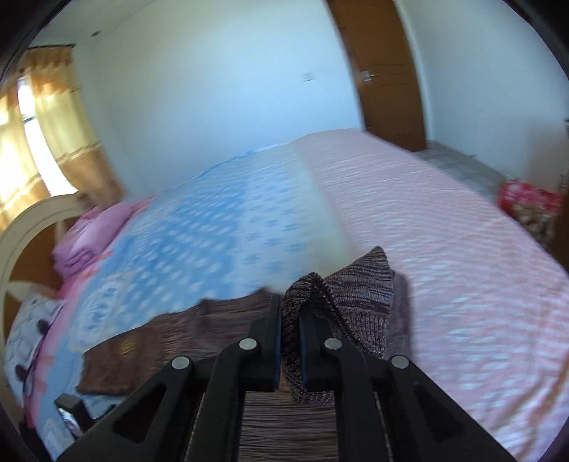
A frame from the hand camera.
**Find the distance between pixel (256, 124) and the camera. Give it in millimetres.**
around 1921 mm

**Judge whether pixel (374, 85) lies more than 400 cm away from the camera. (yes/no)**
no

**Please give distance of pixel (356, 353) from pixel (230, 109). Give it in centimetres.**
around 228.3 cm

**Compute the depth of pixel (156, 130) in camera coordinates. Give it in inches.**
around 69.9 in

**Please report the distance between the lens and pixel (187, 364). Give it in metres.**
around 0.061 m

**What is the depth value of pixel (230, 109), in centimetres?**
around 179.8 cm

